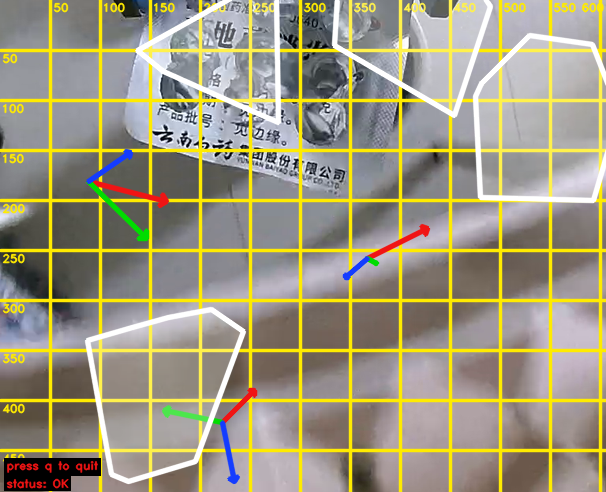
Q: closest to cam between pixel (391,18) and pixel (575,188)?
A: pixel (391,18)
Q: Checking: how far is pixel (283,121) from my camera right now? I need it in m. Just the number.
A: 0.106
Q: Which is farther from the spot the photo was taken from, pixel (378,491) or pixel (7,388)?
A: pixel (7,388)
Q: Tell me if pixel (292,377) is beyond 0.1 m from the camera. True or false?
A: true
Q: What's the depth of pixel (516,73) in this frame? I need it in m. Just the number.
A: 0.854
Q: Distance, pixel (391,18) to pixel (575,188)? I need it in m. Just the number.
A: 0.184
